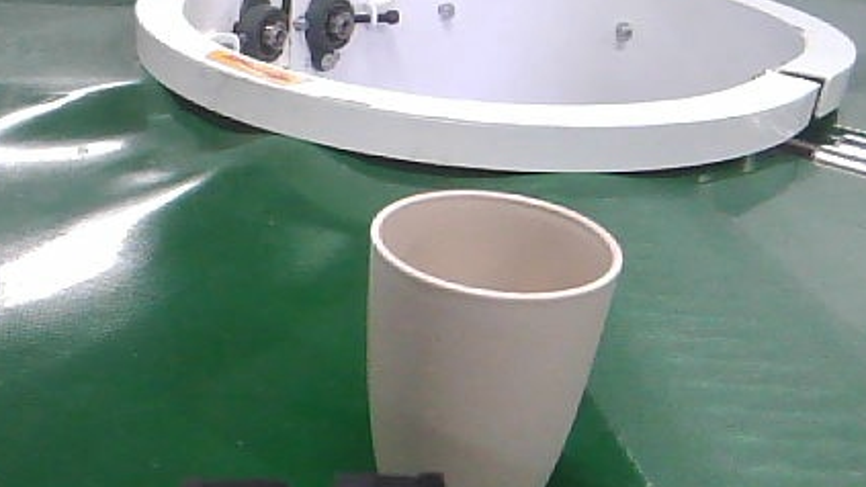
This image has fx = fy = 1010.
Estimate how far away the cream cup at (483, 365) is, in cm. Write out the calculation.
Real size ≈ 6.9 cm
Edge pixels: (368, 332), (582, 394)
Size in the image = √((582 - 368)² + (394 - 332)²) = 223 px
Depth = focal length · real size / size in the image = 1010 · 6.9 / 223 = 31.3 cm
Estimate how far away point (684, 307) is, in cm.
49.7
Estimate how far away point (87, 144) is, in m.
0.654
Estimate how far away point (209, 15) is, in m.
0.952
